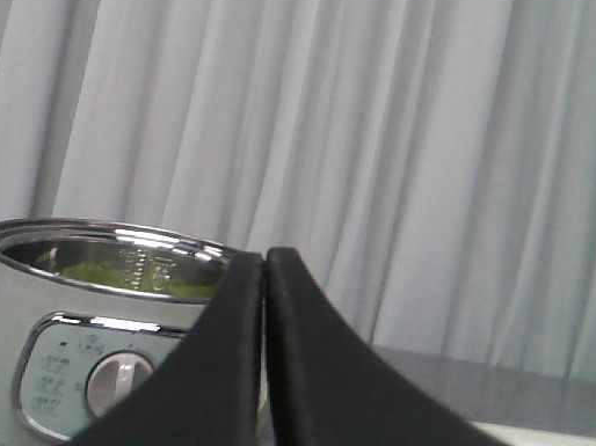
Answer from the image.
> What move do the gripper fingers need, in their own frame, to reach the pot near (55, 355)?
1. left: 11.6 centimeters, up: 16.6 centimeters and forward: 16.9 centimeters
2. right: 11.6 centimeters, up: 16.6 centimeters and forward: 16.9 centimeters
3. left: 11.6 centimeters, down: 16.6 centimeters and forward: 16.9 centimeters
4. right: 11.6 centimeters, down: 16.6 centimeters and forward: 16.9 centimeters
3. left: 11.6 centimeters, down: 16.6 centimeters and forward: 16.9 centimeters
